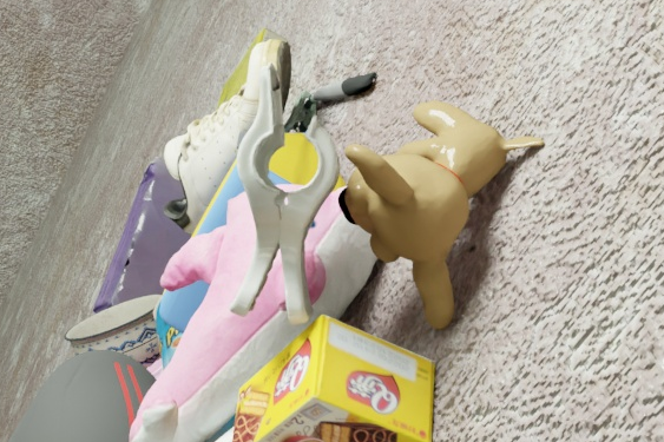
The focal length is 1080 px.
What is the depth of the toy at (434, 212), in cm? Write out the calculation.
Endpoints: (534, 137), (433, 328)
True size ≈ 13.1 cm
Size in pixels = √((534 − 433)² + (328 − 137)²) = 216 px
Depth = focal length × true size / size in pixels = 1080 × 13.1 / 216 = 65.5 cm
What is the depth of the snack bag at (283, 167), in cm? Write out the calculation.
Endpoints: (310, 138), (157, 314)
True size ≈ 20.1 cm
Size in pixels = √((310 − 157)² + (314 − 138)²) = 233 px
Depth = focal length × true size / size in pixels = 1080 × 20.1 / 233 = 93.2 cm
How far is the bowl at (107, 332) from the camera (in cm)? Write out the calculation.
Endpoints: (65, 335), (157, 335)
True size ≈ 9.7 cm
Size in pixels = 157 − 65 = 92 px
Depth = focal length × true size / size in pixels = 1080 × 9.7 / 92 = 113.9 cm
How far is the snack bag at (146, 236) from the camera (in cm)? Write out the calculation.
Endpoints: (159, 160), (100, 311)
True size ≈ 18.7 cm
Size in pixels = √((159 − 100)² + (311 − 160)²) = 162 px
Depth = focal length × true size / size in pixels = 1080 × 18.7 / 162 = 124.7 cm
